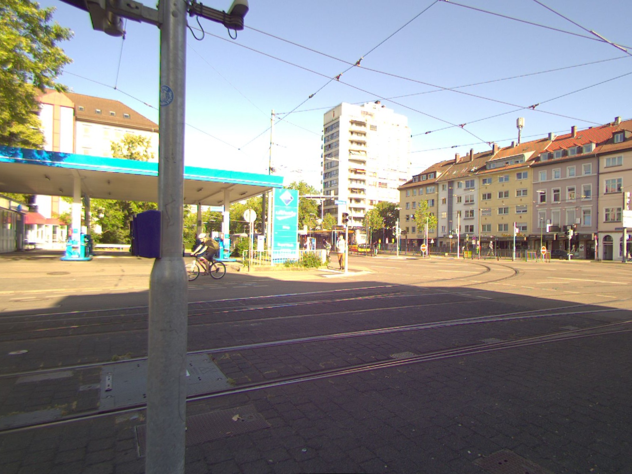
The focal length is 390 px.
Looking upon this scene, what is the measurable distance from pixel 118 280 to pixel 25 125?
44117mm

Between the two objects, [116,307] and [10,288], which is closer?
[116,307]

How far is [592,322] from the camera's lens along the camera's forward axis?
670 cm

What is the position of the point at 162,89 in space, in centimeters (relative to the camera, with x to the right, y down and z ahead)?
(-66, -61, 172)

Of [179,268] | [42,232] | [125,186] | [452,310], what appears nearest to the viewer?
[452,310]

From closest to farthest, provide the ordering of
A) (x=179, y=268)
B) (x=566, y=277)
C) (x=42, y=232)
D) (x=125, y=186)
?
(x=566, y=277) → (x=179, y=268) → (x=125, y=186) → (x=42, y=232)

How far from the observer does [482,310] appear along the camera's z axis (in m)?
7.60

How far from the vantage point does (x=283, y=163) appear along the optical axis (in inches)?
1216

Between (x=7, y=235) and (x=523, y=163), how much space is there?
6666cm

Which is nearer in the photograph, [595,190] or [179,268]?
[179,268]

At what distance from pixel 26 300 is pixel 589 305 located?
12440 mm

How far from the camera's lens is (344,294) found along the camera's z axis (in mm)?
9774

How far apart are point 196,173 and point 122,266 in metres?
6.68

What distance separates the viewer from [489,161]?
227 feet

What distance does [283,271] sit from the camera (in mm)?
17185

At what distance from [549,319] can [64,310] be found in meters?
8.93

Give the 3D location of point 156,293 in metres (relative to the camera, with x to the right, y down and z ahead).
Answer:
(-4.05, 1.39, 10.17)

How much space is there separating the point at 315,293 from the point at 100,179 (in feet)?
66.7

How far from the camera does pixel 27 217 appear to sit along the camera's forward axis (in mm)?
46789

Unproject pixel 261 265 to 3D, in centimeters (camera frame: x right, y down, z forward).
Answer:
(-254, 130, 1835)

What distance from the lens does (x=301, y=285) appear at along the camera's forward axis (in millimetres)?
11710

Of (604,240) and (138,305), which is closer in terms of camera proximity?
(138,305)

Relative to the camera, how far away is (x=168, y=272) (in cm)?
1574
